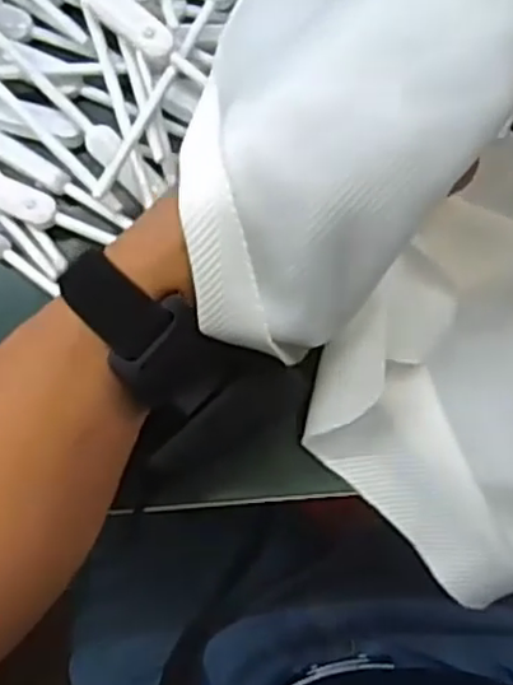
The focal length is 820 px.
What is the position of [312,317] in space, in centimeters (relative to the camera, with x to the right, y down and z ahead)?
(2.0, -0.9, 28.7)

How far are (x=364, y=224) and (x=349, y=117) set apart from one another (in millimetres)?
35

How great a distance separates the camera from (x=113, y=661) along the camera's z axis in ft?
1.827

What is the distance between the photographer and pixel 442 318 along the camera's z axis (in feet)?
1.104

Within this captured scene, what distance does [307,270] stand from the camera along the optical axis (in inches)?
10.76

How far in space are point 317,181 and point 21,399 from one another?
0.127m

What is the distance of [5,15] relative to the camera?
36.4 cm

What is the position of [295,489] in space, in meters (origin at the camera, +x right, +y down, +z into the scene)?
(0.018, 0.065, 0.363)

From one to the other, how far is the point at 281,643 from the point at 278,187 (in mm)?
350

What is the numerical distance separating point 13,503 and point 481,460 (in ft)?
0.618

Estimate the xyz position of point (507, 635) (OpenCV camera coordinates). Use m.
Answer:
(0.157, 0.183, 0.506)

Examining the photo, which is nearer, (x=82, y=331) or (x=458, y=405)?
(x=82, y=331)

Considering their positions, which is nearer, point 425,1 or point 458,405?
point 425,1

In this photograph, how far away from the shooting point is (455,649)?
51.4cm

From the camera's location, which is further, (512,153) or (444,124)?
(512,153)

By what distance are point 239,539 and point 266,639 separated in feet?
0.225

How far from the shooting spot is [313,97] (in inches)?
10.29

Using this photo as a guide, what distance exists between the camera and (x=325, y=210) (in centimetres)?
26.4

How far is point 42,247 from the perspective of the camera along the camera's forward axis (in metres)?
0.365

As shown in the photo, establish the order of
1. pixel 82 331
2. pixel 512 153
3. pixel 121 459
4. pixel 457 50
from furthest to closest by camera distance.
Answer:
1. pixel 512 153
2. pixel 121 459
3. pixel 82 331
4. pixel 457 50

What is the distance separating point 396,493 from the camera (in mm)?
350

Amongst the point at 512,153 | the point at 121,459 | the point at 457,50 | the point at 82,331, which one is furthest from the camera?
the point at 512,153

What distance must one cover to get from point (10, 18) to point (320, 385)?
212mm
